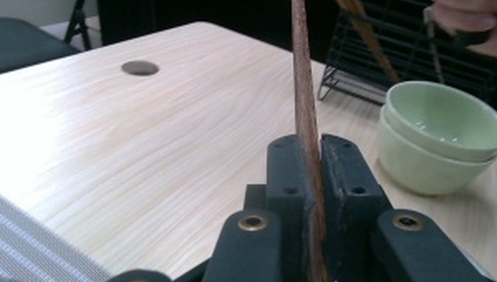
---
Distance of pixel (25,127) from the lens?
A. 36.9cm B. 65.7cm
A.
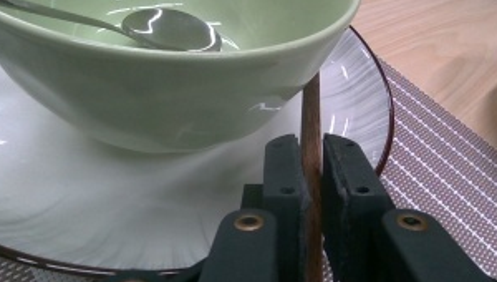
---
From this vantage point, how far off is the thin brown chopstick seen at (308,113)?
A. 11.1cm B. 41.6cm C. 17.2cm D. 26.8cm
A.
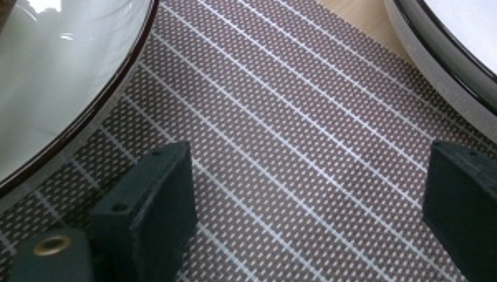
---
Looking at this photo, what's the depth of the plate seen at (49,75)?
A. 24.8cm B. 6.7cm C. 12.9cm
C.
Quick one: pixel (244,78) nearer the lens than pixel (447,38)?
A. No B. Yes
A.
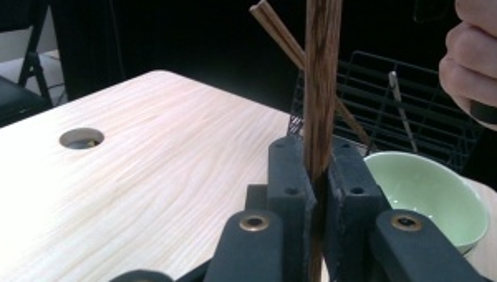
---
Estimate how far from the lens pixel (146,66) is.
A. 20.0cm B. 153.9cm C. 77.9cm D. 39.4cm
B.
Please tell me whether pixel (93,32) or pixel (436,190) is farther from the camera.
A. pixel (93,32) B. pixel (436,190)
A.
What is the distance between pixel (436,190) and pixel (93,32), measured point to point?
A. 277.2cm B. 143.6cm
B.
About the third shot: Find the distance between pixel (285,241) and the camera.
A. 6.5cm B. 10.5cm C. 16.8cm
B.
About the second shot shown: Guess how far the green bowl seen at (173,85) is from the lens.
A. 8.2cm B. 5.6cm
A.
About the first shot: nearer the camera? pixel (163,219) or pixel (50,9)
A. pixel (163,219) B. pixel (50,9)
A.
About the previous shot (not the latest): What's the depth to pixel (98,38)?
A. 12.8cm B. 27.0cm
A.
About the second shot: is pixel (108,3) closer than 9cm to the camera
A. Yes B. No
B.
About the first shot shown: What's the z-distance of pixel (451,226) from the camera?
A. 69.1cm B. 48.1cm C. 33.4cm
C.
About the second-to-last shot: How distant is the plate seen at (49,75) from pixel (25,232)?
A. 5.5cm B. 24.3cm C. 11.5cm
A.
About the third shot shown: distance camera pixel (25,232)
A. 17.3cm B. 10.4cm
B.
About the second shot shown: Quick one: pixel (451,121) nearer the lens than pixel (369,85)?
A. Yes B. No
B.
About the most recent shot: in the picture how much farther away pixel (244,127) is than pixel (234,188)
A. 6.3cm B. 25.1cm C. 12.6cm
C.
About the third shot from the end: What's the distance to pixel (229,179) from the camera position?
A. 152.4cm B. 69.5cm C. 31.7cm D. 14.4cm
D.
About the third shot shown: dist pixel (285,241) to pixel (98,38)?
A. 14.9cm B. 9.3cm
B.
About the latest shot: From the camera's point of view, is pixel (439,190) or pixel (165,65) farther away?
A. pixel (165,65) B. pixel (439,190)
A.
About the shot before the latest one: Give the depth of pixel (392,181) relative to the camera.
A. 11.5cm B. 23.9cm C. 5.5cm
A.
